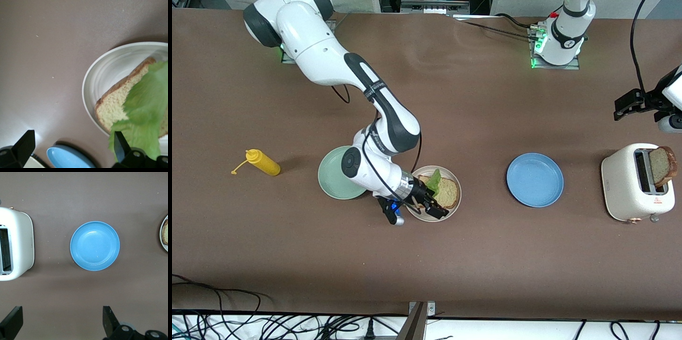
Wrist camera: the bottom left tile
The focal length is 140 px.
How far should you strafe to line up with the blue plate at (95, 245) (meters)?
0.104 meters to the right to line up with the blue plate at (95, 245).

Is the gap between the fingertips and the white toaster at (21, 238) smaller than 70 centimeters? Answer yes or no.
yes

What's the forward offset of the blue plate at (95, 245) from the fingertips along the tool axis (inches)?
About 15.6 inches, forward only.

